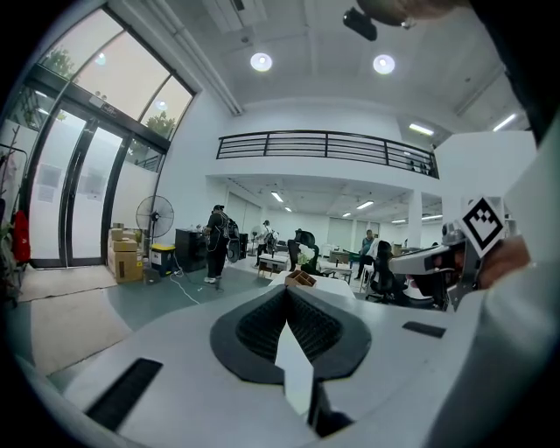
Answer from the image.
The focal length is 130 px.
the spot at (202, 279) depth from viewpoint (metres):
2.15
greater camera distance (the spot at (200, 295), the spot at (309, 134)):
spot at (309, 134)
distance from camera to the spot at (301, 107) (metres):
3.17
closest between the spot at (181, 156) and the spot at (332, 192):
spot at (181, 156)
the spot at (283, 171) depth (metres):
2.84
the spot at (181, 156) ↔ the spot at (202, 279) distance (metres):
2.83
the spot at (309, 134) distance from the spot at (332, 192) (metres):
1.95
